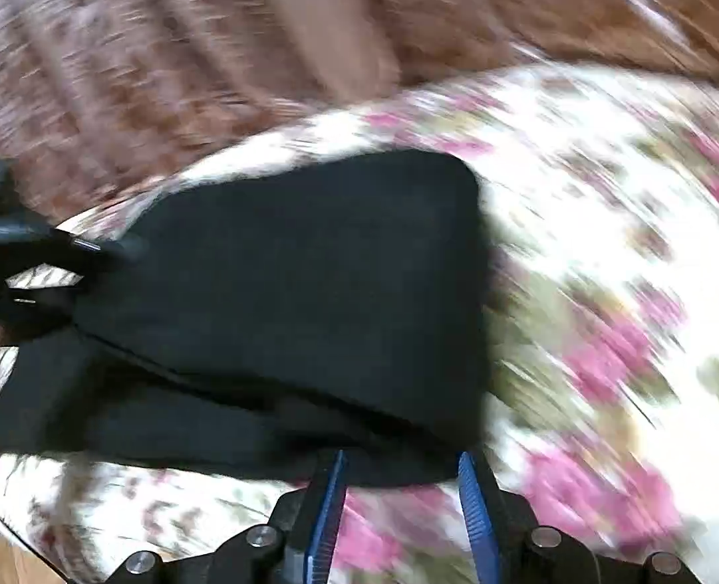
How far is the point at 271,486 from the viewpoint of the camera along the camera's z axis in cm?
18.7

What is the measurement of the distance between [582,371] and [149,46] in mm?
694

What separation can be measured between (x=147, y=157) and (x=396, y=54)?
18.44 inches

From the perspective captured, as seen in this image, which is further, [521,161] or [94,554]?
[521,161]

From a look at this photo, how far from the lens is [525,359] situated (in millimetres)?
198

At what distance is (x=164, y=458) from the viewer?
209 millimetres

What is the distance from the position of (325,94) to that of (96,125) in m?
0.422

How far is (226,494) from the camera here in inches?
7.50

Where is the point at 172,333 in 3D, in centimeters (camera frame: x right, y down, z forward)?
(-10.0, 1.9, 20.0)

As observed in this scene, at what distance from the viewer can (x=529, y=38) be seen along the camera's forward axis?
1.627 feet

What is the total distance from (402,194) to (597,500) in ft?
0.624

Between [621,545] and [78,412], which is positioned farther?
[78,412]

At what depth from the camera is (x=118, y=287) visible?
0.228m

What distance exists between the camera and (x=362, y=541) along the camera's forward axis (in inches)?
6.19

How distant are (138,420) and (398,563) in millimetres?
181

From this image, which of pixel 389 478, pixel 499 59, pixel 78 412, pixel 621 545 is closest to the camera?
pixel 621 545

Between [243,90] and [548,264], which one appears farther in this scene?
[243,90]

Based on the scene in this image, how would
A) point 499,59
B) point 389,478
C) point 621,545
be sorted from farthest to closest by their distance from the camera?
point 499,59 > point 389,478 > point 621,545

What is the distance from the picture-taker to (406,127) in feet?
1.449

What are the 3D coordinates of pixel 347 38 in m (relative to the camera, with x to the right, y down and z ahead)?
(-0.025, -0.352, 0.484)

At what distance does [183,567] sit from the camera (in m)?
0.066

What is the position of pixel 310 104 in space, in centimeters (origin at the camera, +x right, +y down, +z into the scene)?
(-8.2, -30.1, 60.3)

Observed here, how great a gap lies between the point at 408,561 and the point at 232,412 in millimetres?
118
